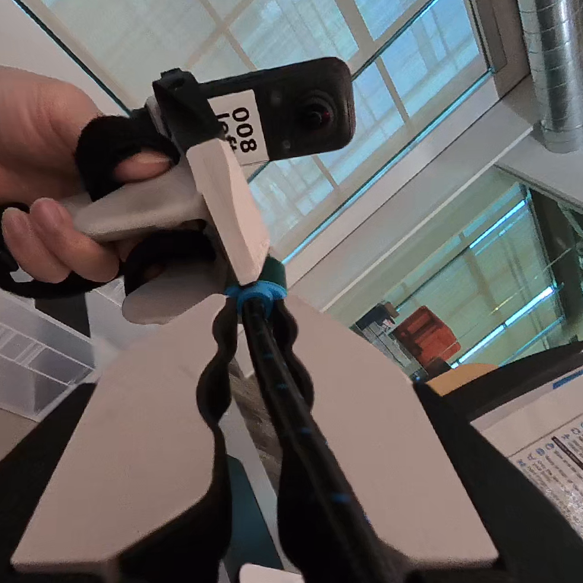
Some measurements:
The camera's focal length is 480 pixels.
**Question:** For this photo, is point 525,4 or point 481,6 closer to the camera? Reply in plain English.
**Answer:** The nearer to the camera, of point 525,4 and point 481,6, is point 525,4.

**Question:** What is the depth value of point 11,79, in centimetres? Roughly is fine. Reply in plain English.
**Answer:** The z-distance from the camera to point 11,79 is 20 cm.

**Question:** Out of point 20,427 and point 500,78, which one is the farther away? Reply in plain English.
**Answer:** Ranking point 20,427 and point 500,78 by depth, the farther comes out as point 500,78.

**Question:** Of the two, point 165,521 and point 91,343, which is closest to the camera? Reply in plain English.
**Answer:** Between point 91,343 and point 165,521, the nearer to the camera turns out to be point 165,521.

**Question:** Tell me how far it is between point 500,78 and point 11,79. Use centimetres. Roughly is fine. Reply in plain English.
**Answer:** Point 500,78 and point 11,79 sit about 405 cm from each other.

